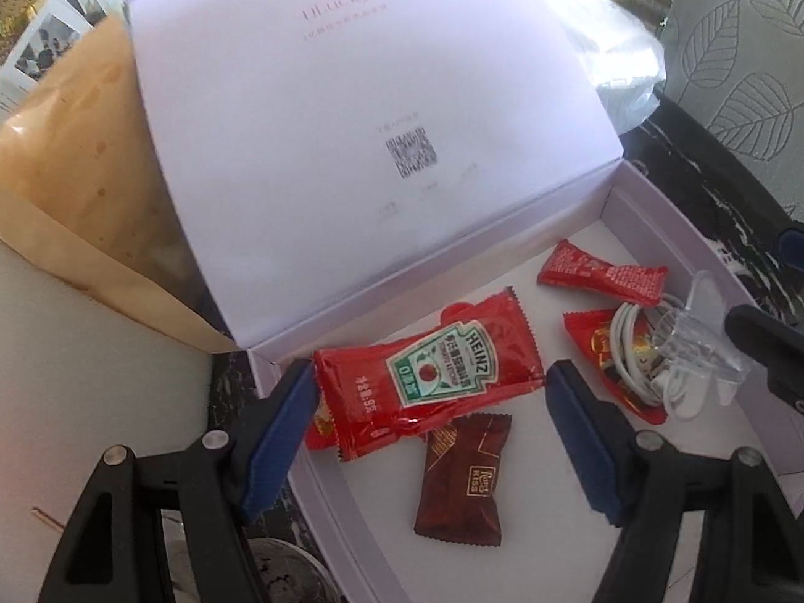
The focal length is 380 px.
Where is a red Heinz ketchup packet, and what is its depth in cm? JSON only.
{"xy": [408, 386], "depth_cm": 11.1}
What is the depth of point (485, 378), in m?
0.115
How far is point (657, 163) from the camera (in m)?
0.260
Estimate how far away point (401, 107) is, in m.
0.164
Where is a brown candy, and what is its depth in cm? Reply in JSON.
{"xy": [455, 509], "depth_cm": 15.0}
